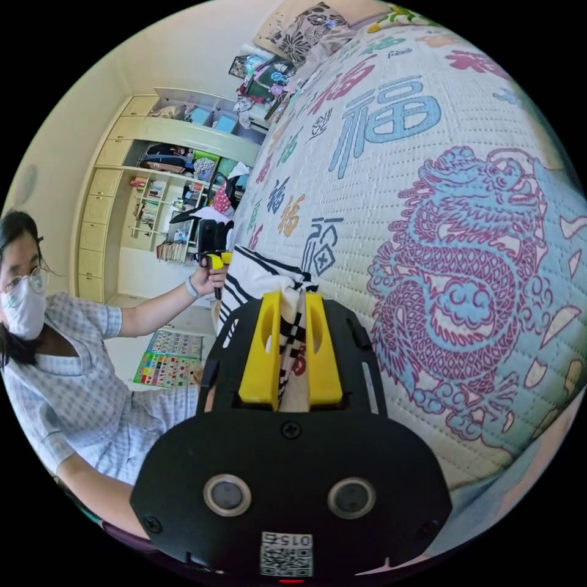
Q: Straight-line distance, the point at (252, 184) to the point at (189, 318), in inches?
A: Taking depth into account, the point at (252, 184) and the point at (189, 318) are 102.5 in apart.
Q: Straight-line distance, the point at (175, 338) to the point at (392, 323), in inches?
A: Taking depth into account, the point at (175, 338) and the point at (392, 323) are 98.7 in apart.
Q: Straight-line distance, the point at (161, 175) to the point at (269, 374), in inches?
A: Taking depth into account, the point at (161, 175) and the point at (269, 374) are 111.4 in apart.
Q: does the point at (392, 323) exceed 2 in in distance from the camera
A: Yes
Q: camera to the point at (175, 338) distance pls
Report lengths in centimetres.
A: The point at (175, 338) sits 191.3 cm from the camera.
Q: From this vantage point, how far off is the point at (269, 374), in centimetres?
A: Along the camera's viewing axis, the point at (269, 374) is 6.8 cm out.
